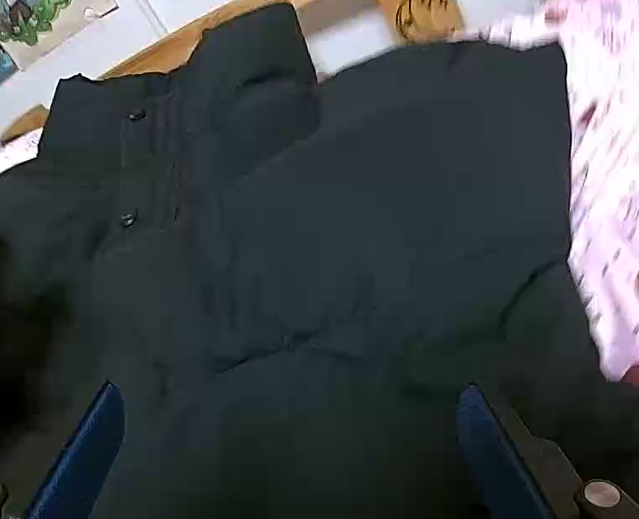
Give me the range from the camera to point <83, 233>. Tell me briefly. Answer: In camera coordinates, point <83, 233> has a depth of 0.324 meters.
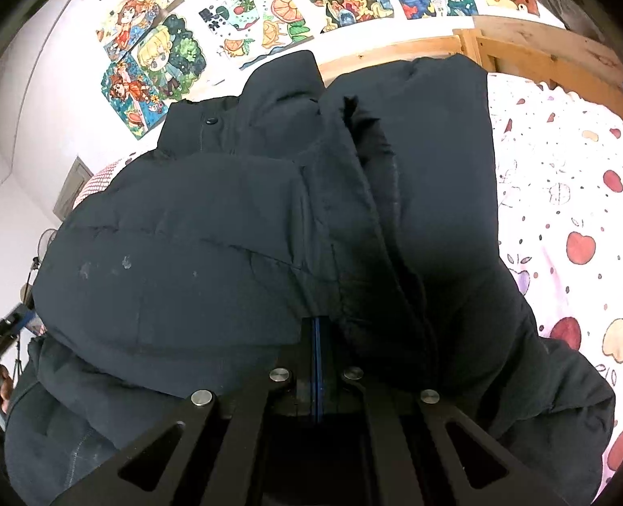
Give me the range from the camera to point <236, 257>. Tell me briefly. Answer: In camera coordinates, point <236, 257> has a depth of 0.128 meters.
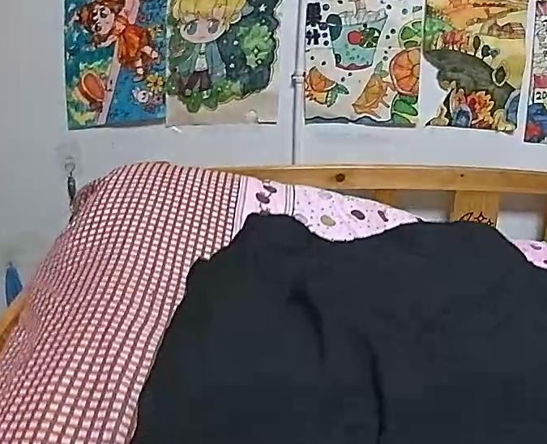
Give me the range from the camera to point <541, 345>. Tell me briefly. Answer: In camera coordinates, point <541, 345> has a depth of 0.267 meters.
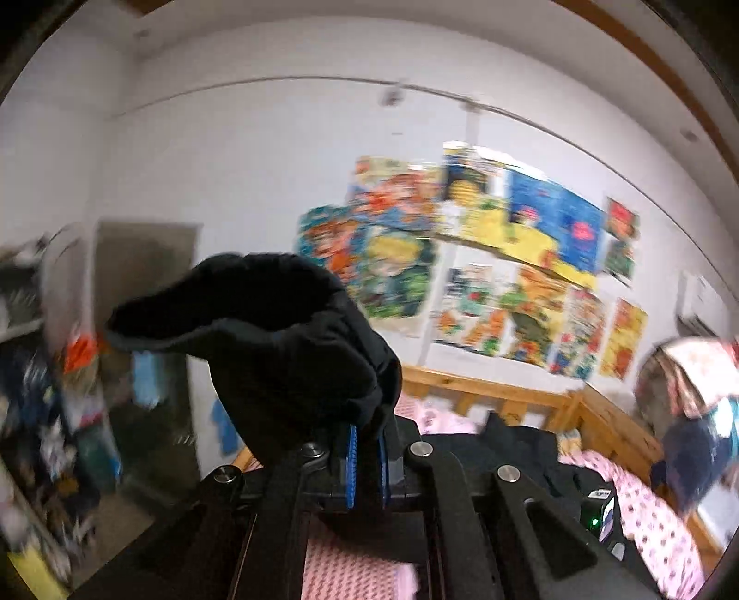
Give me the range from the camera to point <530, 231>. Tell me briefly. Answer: In camera coordinates, point <530, 231> has a depth of 0.904 meters.
